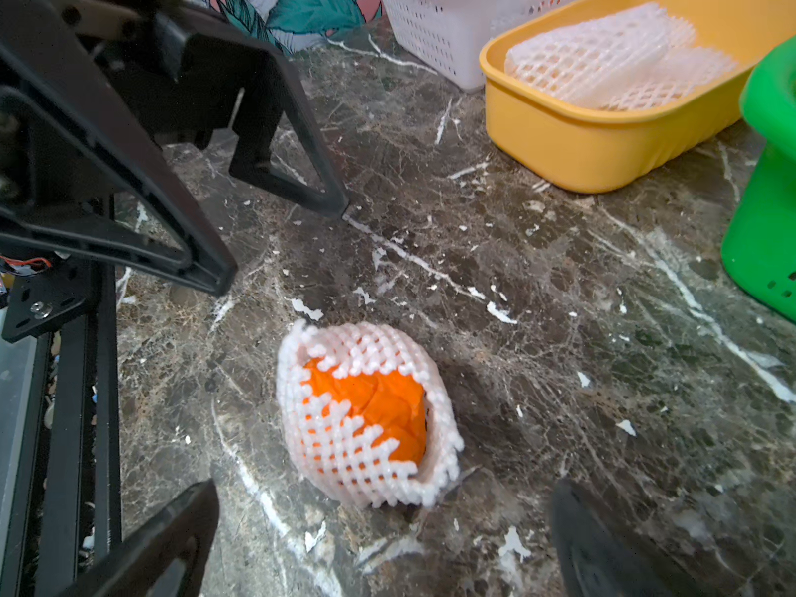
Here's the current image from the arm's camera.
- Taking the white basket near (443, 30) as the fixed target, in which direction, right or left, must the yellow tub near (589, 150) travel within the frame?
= left
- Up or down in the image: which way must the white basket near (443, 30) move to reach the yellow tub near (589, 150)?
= down
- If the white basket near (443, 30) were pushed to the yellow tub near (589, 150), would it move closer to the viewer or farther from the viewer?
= closer
